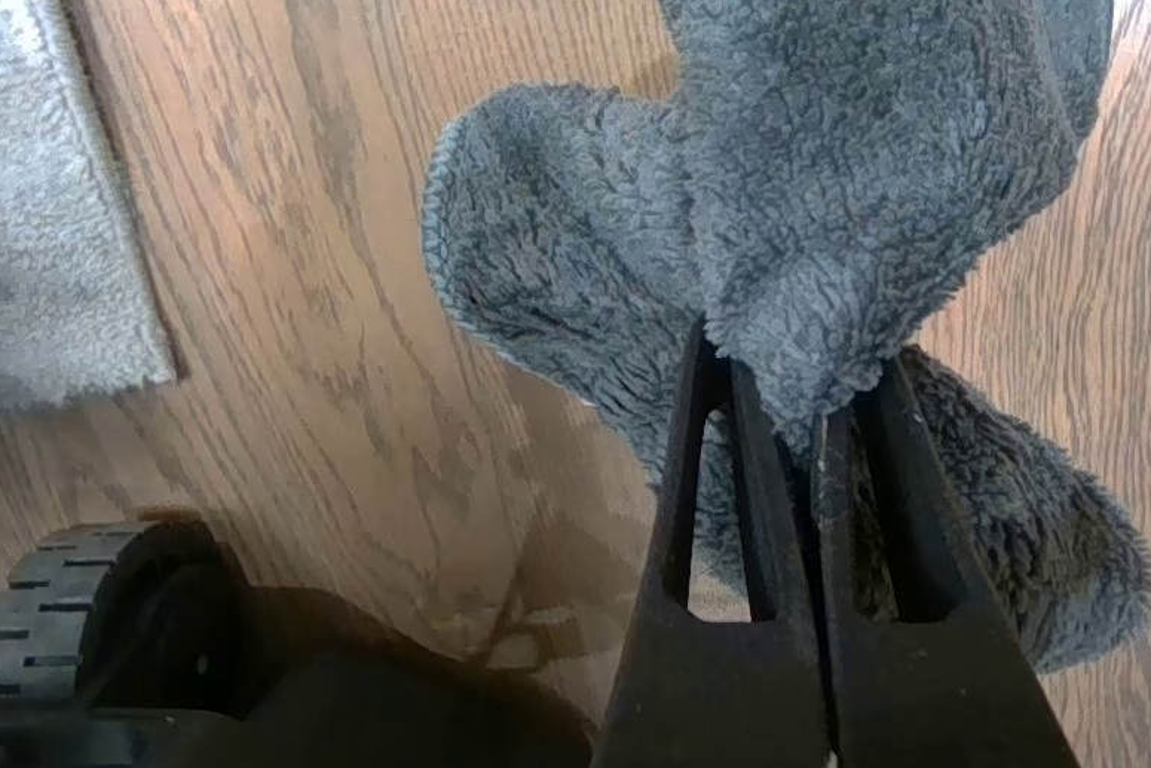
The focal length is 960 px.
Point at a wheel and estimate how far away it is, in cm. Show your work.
Location: (98, 586)
Opposite edges: (59, 532), (112, 672)
Apparent span = sqrt((112 - 59)^2 + (672 - 532)^2) = 150 px
Actual span: about 7.4 cm
Depth = focal length * actual span / apparent span = 960 * 7.4 / 150 = 47.4 cm
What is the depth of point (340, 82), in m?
0.44
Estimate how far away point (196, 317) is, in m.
0.48
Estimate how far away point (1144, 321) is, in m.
0.47
